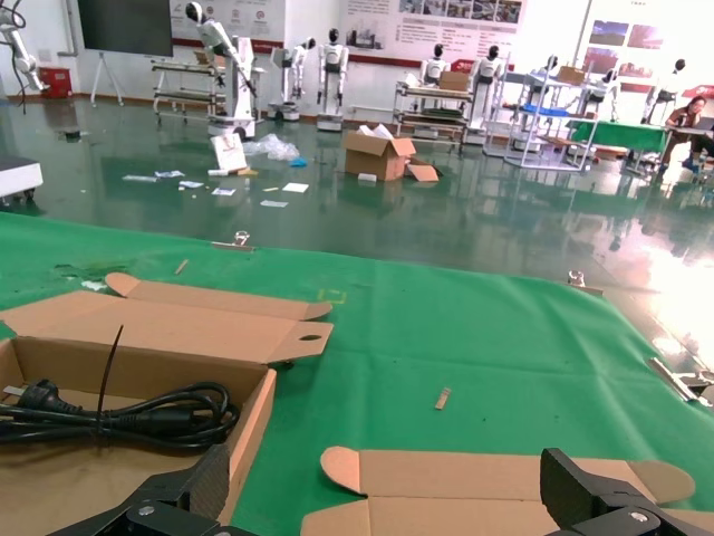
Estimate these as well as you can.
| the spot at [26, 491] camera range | 31.0 centimeters |
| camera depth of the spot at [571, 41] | 524.3 centimeters |
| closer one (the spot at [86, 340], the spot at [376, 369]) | The spot at [86, 340] |
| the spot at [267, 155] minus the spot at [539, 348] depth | 411.0 centimeters |
